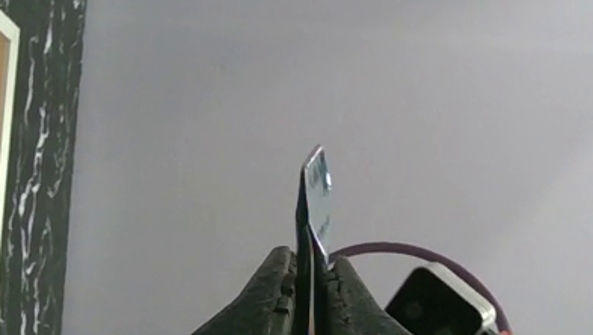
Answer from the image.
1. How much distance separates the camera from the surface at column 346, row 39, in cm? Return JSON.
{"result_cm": 81.1}
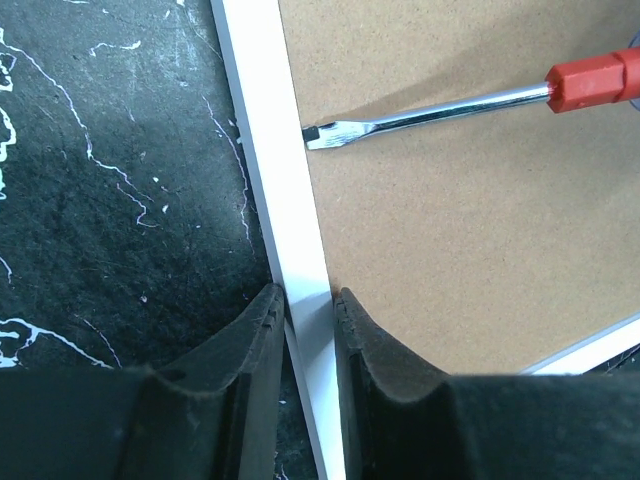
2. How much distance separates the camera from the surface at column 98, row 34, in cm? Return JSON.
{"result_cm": 11.5}
